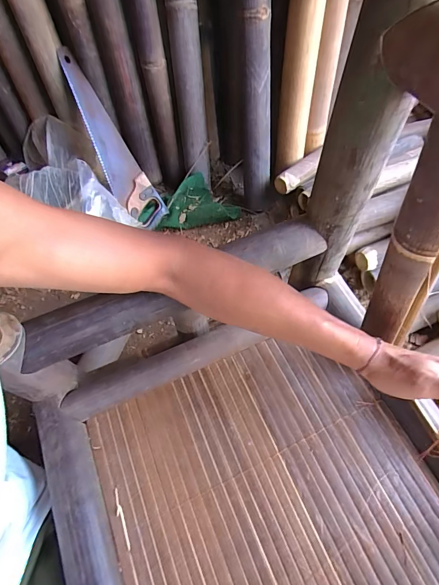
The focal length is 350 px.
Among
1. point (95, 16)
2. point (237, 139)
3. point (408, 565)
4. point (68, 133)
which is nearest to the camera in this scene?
point (408, 565)

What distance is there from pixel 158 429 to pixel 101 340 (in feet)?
0.493

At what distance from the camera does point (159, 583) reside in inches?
15.72

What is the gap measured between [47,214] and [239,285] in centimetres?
18.4

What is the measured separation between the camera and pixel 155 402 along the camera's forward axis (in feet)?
1.623

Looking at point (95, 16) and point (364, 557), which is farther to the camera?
point (95, 16)

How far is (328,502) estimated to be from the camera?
428 mm

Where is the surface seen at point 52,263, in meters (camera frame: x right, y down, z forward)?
(-0.128, -0.022, 0.269)

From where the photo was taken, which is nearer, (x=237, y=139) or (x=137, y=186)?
(x=137, y=186)

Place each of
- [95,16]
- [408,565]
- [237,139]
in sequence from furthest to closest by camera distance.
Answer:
1. [237,139]
2. [95,16]
3. [408,565]

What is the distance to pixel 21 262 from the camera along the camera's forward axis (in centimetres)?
25.7

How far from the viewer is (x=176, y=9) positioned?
78.9cm

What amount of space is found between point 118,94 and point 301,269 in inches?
28.69

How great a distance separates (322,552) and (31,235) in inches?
17.58

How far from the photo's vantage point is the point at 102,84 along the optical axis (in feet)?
3.011

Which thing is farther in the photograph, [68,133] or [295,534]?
[68,133]

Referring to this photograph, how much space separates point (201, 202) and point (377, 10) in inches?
33.27

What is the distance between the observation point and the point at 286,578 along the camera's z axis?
394mm

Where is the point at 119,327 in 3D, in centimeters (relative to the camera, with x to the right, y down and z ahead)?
(-12.0, 4.2, 42.3)

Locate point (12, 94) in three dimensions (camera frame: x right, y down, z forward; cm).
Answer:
(-56.8, -54.2, 96.6)

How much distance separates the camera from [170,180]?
3.602 ft

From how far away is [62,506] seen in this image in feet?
1.387

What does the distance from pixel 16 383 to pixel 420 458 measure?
0.494 meters
